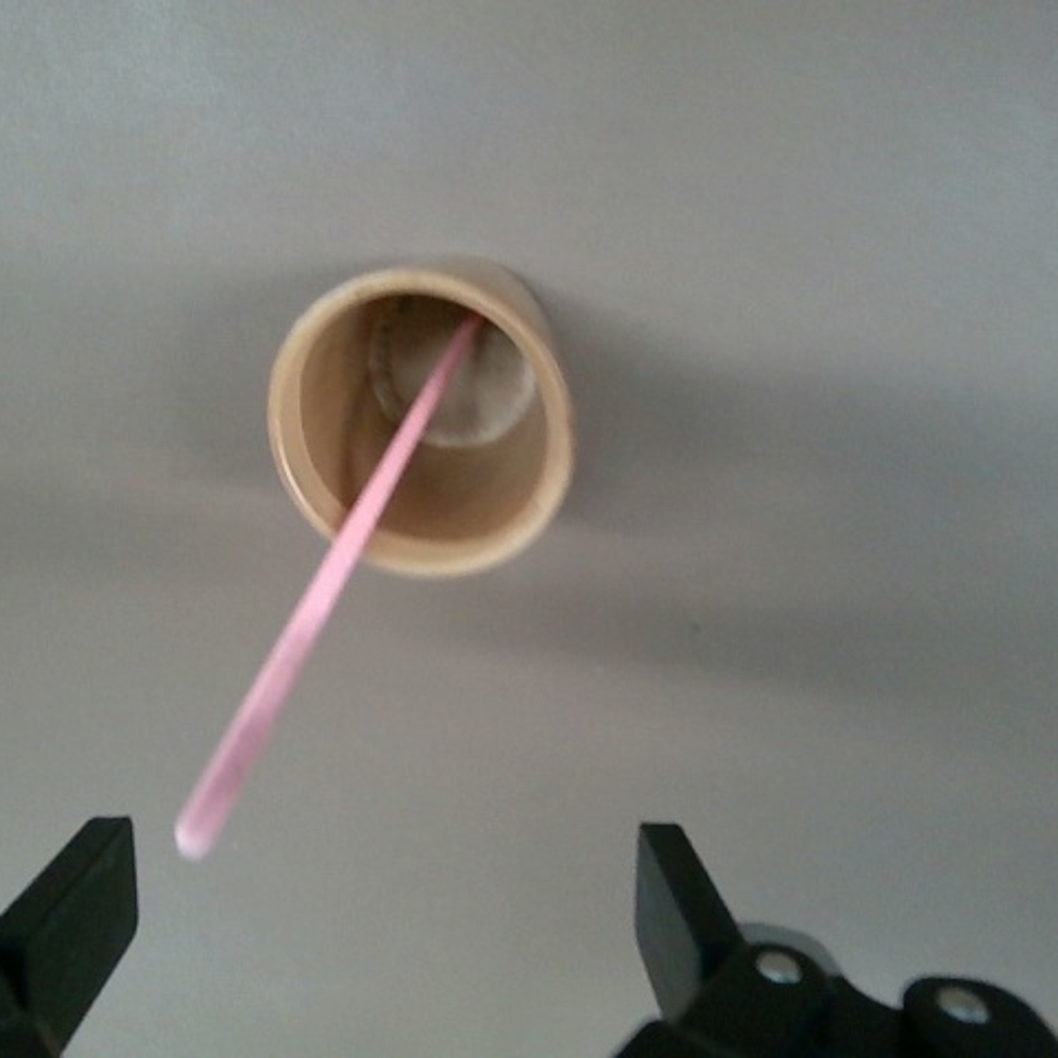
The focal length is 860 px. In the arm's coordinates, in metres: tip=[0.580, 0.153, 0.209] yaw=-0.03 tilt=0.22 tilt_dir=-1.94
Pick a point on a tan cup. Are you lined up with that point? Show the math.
Tan cup: pixel (472, 501)
Spot straight below the gripper: (457, 509)
Gap right in the picture ≈ 0.010 m
Gap up in the picture ≈ 0.026 m
Picture right, in the arm's axes = (cos(yaw), sin(yaw)) = (cos(-0.03), sin(-0.03)) = (1.000, -0.030)
Picture up, in the arm's axes = (-sin(yaw), cos(yaw)) = (0.030, 1.000)
Move = gap right * picture right + gap up * picture up = 0.010 * (1.000, -0.030) + 0.026 * (0.030, 1.000) = (0.011, 0.026) m
Target = tip + move = (0.580, 0.153) + (0.011, 0.026) = (0.591, 0.179) m
Distance to move = sqrt(0.011^2 + 0.026^2) = 0.028 m
Lined up (within 0.02 m)? 0.028 >= 0.02, so no
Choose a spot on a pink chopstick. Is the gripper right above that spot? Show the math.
Pink chopstick: pixel (212, 799)
Spot straight below the gripper: (457, 509)
Gap right in the picture ≈ -0.041 m
Gap up in the picture ≈ -0.002 m
Picture right, in the arm's axes = (cos(yaw), sin(yaw)) = (cos(-0.03), sin(-0.03)) = (1.000, -0.030)
Picture up, in the arm's axes = (-sin(yaw), cos(yaw)) = (0.030, 1.000)
Move = gap right * picture right + gap up * picture up = -0.041 * (1.000, -0.030) + (-0.002) * (0.030, 1.000) = (-0.041, -0.001) m
Target = tip + move = (0.580, 0.153) + (-0.041, -0.001) = (0.539, 0.152) m
Distance to move = sqrt((-0.041)^2 + (-0.001)^2) = 0.041 m
Lined up (within 0.02 m)? 0.041 >= 0.02, so no
